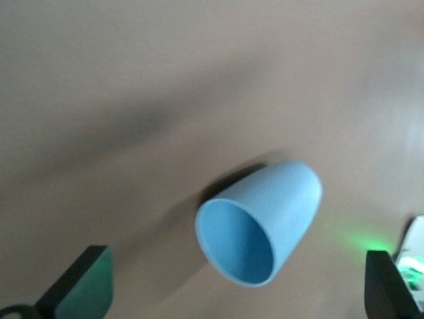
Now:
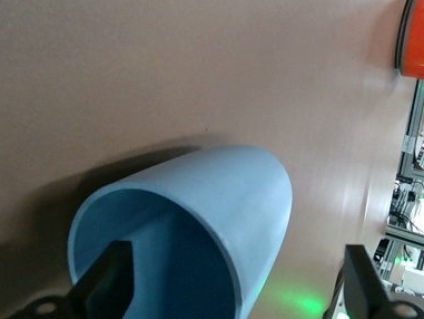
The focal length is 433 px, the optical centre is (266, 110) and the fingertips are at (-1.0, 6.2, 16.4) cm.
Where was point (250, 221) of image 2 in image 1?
[283, 216]
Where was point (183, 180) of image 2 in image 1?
[247, 194]
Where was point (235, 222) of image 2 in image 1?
[273, 217]
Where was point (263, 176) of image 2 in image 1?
[293, 188]
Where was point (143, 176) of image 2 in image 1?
[231, 194]
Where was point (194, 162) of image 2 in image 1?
[255, 180]
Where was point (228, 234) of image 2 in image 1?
[270, 226]
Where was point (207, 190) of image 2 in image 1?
[260, 199]
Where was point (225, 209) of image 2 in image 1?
[269, 210]
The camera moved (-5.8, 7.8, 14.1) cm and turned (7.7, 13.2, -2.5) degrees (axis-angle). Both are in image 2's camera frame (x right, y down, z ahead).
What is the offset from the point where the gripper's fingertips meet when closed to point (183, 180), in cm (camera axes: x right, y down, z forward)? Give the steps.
Same point in image 1: (247, 194)
Lens distortion: small
With the camera's turn undone = (247, 194) rotated by (-7.7, -13.2, 2.5) degrees = (136, 258)
Parallax in y = 258 - 180 = 78 px
Pixels from centre = 258 - 110 = 148 px
Depth = (focal length × move down - pixels from centre × move ahead) / parallax = (433 × 7.8 - 148 × 14.1) / 78 = (3377.4 - 2086.8) / 78 = 1290.6 / 78 = 16.5 cm
Right of the camera = (x - centre x) × depth / focal length = (183 - 266) × 16.5 / 433 = -3.2 cm
Down from the camera = (y - centre y) × depth / focal length = (180 - 110) × 16.5 / 433 = 2.7 cm
Offset = (right, down, depth) - fingertips = (-3.2, 2.7, 16.5) - (-1.0, 6.2, 16.4) = (-2.2, -3.5, 0.1) cm
Would closing now pinch that exact spot? no
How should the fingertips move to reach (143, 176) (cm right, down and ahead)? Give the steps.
Same point in image 1: (231, 194)
Lens distortion: small
With the camera's turn undone = (231, 194) rotated by (-7.7, -13.2, 2.5) degrees = (118, 258)
Parallax in y = 258 - 176 = 82 px
Pixels from centre = 258 - 110 = 148 px
Depth = (focal length × move down - pixels from centre × move ahead) / parallax = (433 × 7.8 - 148 × 14.1) / 82 = (3377.4 - 2086.8) / 82 = 1290.6 / 82 = 15.7 cm
Right of the camera = (x - centre x) × depth / focal length = (143 - 266) × 15.7 / 433 = -4.5 cm
Down from the camera = (y - centre y) × depth / focal length = (176 - 110) × 15.7 / 433 = 2.4 cm
Offset = (right, down, depth) - fingertips = (-4.5, 2.4, 15.7) - (-1.0, 6.2, 16.4) = (-3.5, -3.8, -0.7) cm
Would closing now pinch that exact spot? no
